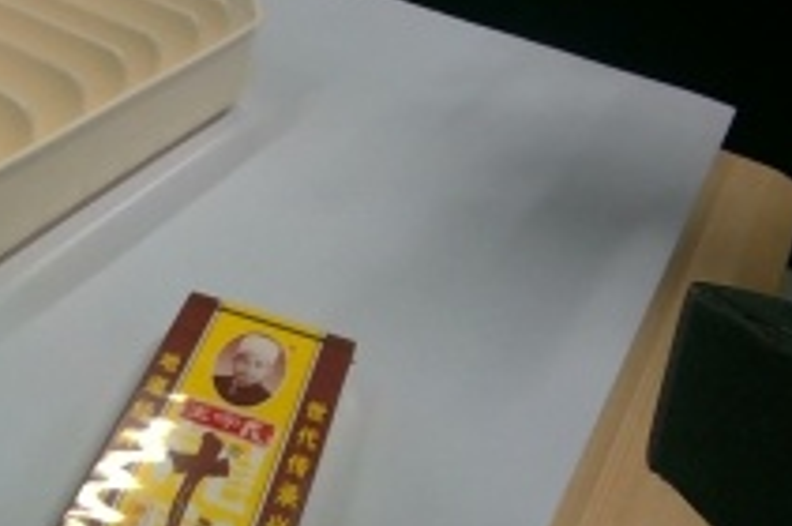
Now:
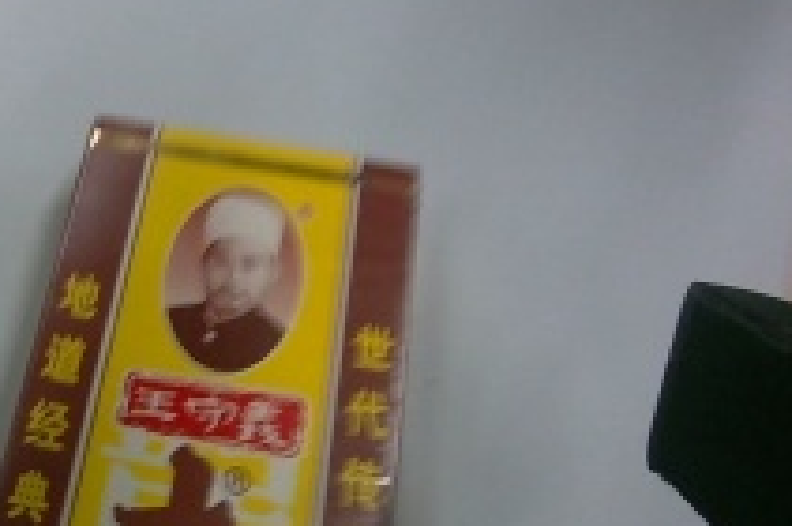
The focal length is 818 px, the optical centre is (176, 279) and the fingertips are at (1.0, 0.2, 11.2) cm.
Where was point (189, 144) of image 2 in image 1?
[237, 310]
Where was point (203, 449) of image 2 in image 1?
[220, 435]
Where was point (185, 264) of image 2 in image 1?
[225, 359]
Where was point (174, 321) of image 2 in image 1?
[216, 381]
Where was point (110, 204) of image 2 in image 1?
[192, 326]
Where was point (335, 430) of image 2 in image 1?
[289, 440]
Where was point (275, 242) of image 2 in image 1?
[274, 358]
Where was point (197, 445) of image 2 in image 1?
[216, 432]
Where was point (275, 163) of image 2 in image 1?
[280, 325]
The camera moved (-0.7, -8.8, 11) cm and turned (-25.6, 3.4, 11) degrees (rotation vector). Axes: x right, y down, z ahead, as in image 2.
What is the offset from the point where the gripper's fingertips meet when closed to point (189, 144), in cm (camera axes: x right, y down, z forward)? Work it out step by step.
In image 1: (237, 310)
Lens distortion: small
With the camera's turn undone = (237, 310) rotated by (25.6, -3.4, -11) degrees = (159, -82)
Parallax in y = -82 - 144 = -226 px
Pixels from centre = -82 - 279 = -361 px
Depth = (focal length * move down - pixels from centre * move ahead) / parallax = (818 * (-8.8) - (-361) * 11) / (-226) = (-7198.4 - (-3971)) / (-226) = -3227.4 / (-226) = 14.3 cm
Right of the camera = (x - centre x) * depth / focal length = (189 - 176) * 14.3 / 818 = 0.2 cm
Down from the camera = (y - centre y) * depth / focal length = (144 - 279) * 14.3 / 818 = -2.4 cm
Offset = (right, down, depth) - fingertips = (0.2, -2.4, 14.3) - (1.0, 0.2, 11.2) = (-0.8, -2.6, 3.1) cm
Would closing now pinch that exact spot? no
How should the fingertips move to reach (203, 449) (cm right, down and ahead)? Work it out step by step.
In image 1: (220, 435)
Lens distortion: small
With the camera's turn undone = (220, 435) rotated by (25.6, -3.4, -11) degrees = (165, 58)
Parallax in y = 58 - 449 = -391 px
Pixels from centre = 58 - 279 = -221 px
Depth = (focal length * move down - pixels from centre * move ahead) / parallax = (818 * (-8.8) - (-221) * 11) / (-391) = (-7198.4 - (-2431)) / (-391) = -4767.4 / (-391) = 12.2 cm
Right of the camera = (x - centre x) * depth / focal length = (203 - 176) * 12.2 / 818 = 0.4 cm
Down from the camera = (y - centre y) * depth / focal length = (449 - 279) * 12.2 / 818 = 2.5 cm
Offset = (right, down, depth) - fingertips = (0.4, 2.5, 12.2) - (1.0, 0.2, 11.2) = (-0.6, 2.3, 1.0) cm
Would closing now pinch that exact spot? no
